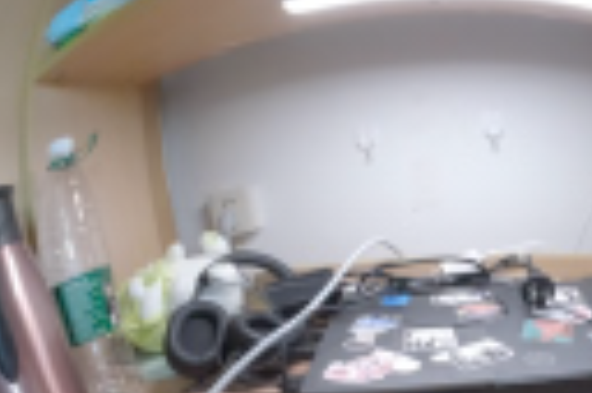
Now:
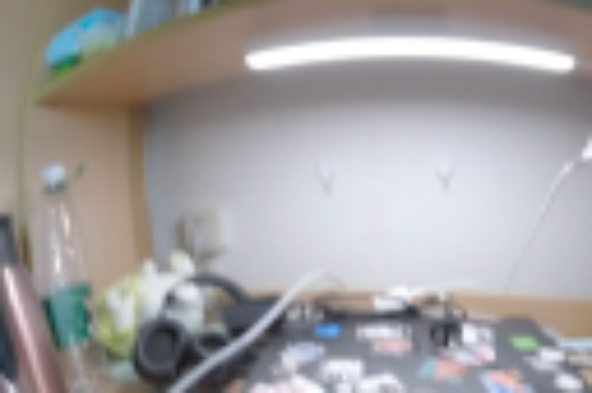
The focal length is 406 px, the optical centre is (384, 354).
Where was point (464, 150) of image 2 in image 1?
[511, 108]
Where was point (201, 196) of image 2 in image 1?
[227, 175]
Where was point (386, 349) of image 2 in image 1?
[472, 313]
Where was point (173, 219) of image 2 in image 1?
[198, 204]
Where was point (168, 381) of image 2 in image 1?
[211, 372]
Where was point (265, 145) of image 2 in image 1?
[296, 115]
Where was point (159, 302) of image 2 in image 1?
[192, 285]
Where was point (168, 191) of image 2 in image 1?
[191, 174]
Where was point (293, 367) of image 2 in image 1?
[371, 340]
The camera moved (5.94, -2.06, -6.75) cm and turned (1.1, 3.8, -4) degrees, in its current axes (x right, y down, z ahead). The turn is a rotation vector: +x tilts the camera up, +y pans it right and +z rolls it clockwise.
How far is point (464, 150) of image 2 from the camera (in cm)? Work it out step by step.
Match in image 1: (511, 108)
Lens distortion: too large to triangulate
Depth ≈ 65.8 cm
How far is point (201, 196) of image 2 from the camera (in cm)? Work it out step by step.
Match in image 1: (227, 175)
Lens distortion: too large to triangulate
Depth ≈ 71.3 cm
